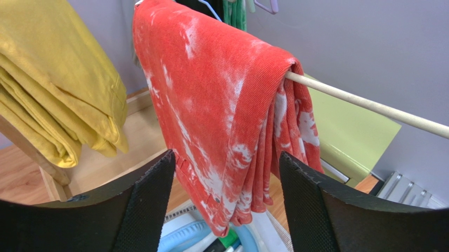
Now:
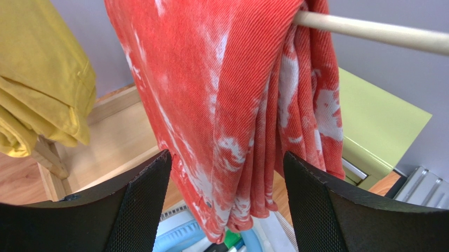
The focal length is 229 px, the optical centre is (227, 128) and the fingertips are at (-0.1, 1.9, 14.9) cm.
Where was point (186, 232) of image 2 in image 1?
[188, 232]
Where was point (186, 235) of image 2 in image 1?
[189, 235]
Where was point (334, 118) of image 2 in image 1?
[311, 130]
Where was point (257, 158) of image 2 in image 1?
[259, 158]
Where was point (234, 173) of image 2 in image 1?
[243, 170]
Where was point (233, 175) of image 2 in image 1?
[242, 171]
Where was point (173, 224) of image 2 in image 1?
[175, 226]
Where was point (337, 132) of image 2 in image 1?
[315, 140]
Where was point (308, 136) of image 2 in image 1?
[294, 143]
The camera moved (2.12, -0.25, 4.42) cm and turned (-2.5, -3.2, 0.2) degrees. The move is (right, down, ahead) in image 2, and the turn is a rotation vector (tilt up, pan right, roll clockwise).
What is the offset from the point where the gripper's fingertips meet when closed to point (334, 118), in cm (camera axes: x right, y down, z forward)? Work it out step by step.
Match in image 1: (311, 130)
Lens distortion: small
Corrected for the turn = (311, 130) rotated by (2.5, 3.2, -0.2) degrees = (326, 120)
Shift in x = 326 - 334 = -8 px, too small to triangulate
Depth ~ 13.0 cm
Right of the camera = (x - centre x) * depth / focal length = (334 - 227) * 13.0 / 229 = 6.1 cm
Down from the camera = (y - centre y) * depth / focal length = (118 - 128) * 13.0 / 229 = -0.6 cm
Offset = (right, down, depth) - fingertips = (6.1, -0.6, 13.0) - (-0.1, 1.9, 14.9) = (6.2, -2.5, -1.9) cm
Between the fingers? no
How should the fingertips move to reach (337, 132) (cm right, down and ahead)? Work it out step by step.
Match in image 1: (315, 140)
Lens distortion: small
Corrected for the turn = (315, 140) rotated by (2.5, 3.2, -0.2) degrees = (330, 130)
Shift in x = 330 - 337 = -7 px, too small to triangulate
Depth ~ 13.5 cm
Right of the camera = (x - centre x) * depth / focal length = (337 - 227) * 13.5 / 229 = 6.5 cm
Down from the camera = (y - centre y) * depth / focal length = (132 - 128) * 13.5 / 229 = 0.2 cm
Offset = (right, down, depth) - fingertips = (6.5, 0.2, 13.5) - (-0.1, 1.9, 14.9) = (6.6, -1.7, -1.4) cm
Between the fingers? no
